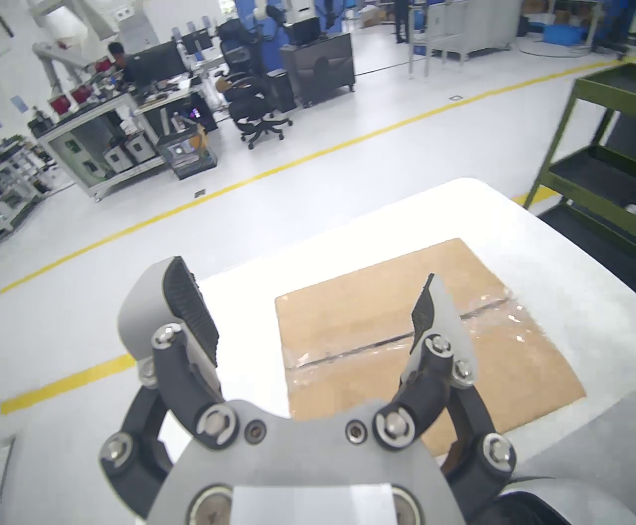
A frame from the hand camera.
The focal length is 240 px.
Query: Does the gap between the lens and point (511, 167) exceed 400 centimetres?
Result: Nope
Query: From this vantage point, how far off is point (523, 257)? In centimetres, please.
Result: 49.8
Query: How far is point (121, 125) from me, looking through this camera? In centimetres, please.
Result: 303.7
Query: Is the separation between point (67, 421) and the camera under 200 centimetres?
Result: Yep
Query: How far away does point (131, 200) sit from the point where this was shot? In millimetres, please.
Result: 2667
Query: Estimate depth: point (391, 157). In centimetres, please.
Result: 201.2
